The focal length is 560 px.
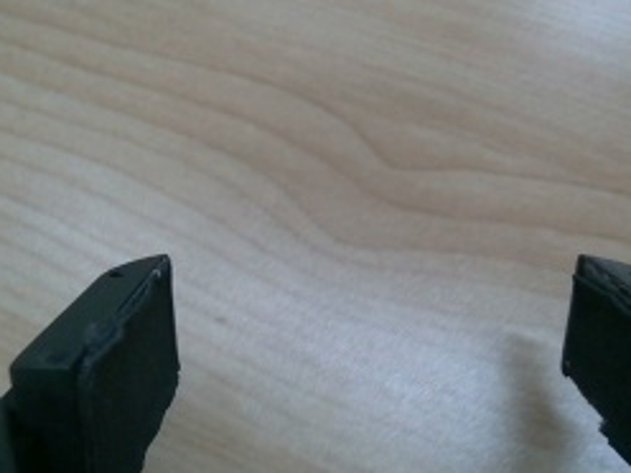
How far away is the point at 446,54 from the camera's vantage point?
0.513 feet

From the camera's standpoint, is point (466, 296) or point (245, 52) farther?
point (245, 52)

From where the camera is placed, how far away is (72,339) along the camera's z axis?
0.068 m

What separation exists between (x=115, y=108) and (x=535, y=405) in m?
0.131

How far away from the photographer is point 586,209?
0.130m

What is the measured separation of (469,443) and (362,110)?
0.087 m

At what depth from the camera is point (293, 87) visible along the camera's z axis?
0.155 m

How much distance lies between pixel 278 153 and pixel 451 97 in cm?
4.9

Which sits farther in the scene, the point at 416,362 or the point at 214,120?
the point at 214,120

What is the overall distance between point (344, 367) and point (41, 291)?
0.074m

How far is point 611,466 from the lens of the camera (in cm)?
10.4

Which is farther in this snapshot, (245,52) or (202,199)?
(245,52)

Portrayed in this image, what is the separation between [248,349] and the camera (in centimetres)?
12.0

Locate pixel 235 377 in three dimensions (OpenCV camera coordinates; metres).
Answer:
(-0.017, 0.030, 0.117)

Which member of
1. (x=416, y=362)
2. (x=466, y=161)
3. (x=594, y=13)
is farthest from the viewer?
(x=594, y=13)

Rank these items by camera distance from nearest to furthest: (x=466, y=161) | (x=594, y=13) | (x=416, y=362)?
(x=416, y=362) → (x=466, y=161) → (x=594, y=13)

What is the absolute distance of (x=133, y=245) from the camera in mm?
134

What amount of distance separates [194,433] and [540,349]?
0.244 feet

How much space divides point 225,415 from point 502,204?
8.0cm

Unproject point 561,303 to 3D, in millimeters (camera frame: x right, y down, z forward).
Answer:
(54, 15, 120)

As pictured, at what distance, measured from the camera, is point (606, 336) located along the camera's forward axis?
81 mm

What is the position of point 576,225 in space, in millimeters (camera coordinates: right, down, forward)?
(61, -3, 129)

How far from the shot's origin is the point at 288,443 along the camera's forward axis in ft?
0.360
